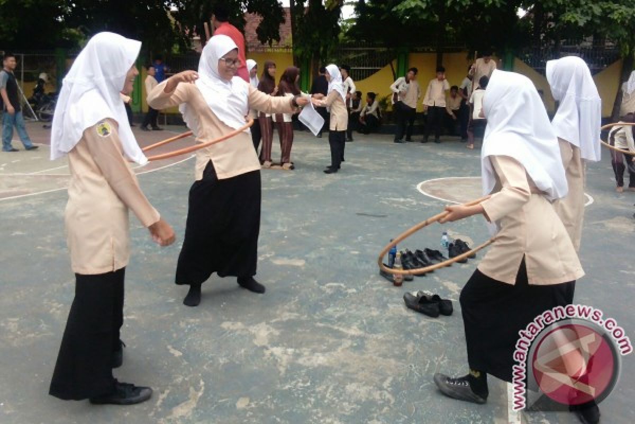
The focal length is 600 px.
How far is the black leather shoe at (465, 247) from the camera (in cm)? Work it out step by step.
Edge pixels: (455, 239), (472, 258)
Real span across the line of sight ≈ 23.9 cm
Span in the image = sqrt((472 - 455)^2 + (258 - 239)^2) = 25 px
Depth = focal length * real span / span in the image = 600 * 23.9 / 25 = 573.6 cm
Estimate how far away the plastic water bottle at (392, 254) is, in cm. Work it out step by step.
Edge pixels: (394, 243), (390, 268)
Real span across the line of sight ≈ 21.6 cm
Span in the image = sqrt((394 - 390)^2 + (268 - 243)^2) = 25 px
Depth = focal length * real span / span in the image = 600 * 21.6 / 25 = 518.4 cm
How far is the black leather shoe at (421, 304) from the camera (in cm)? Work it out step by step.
Edge pixels: (403, 296), (439, 309)
Real span across the line of sight ≈ 28.3 cm
Span in the image = sqrt((439 - 403)^2 + (309 - 296)^2) = 38 px
Depth = focal length * real span / span in the image = 600 * 28.3 / 38 = 446.8 cm
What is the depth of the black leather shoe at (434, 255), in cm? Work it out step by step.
Edge pixels: (427, 247), (441, 262)
Real span across the line of sight ≈ 18.6 cm
Span in the image = sqrt((441 - 427)^2 + (262 - 247)^2) = 21 px
Depth = focal length * real span / span in the image = 600 * 18.6 / 21 = 531.4 cm
